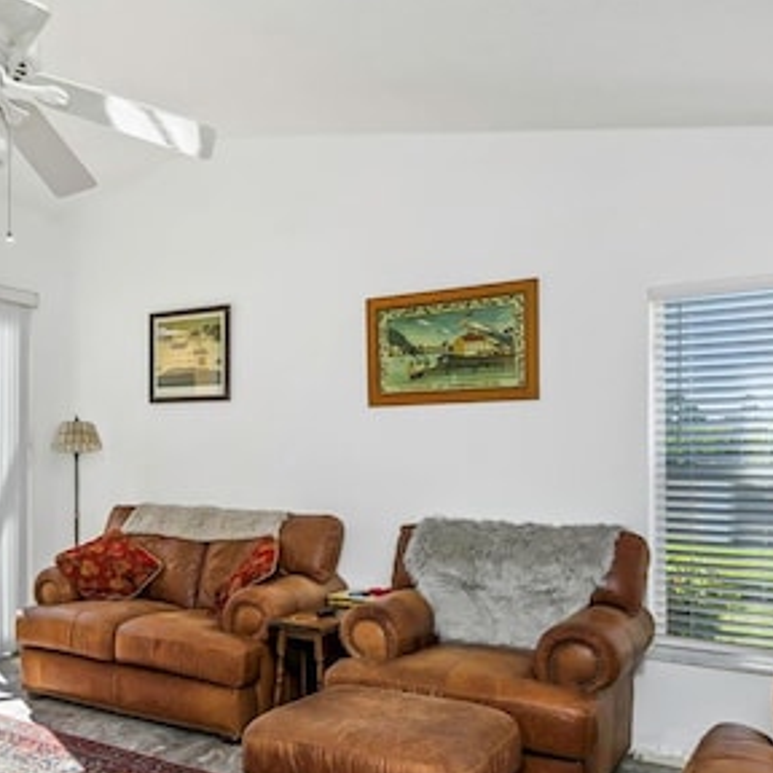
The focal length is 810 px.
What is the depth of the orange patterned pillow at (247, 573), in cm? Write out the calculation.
Edge pixels: (271, 537), (218, 609)
Physical size ≈ 45.0 cm
Size in the image = √((271 - 218)² + (609 - 537)²) = 89 px
Depth = focal length × physical size / size in the image = 810 × 45.0 / 89 = 409.6 cm
